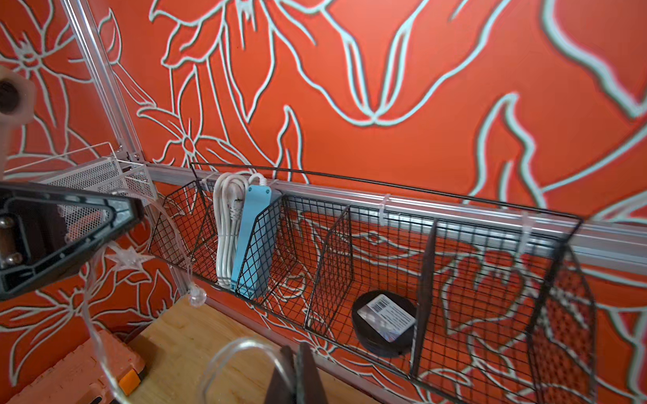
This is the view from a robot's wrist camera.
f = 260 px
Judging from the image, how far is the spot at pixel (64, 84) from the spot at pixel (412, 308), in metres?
0.780 m
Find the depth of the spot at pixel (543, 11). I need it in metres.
0.250 m
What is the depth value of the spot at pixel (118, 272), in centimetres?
65.3 cm
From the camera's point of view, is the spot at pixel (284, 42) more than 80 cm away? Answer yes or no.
No
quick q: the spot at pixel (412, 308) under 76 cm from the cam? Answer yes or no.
Yes
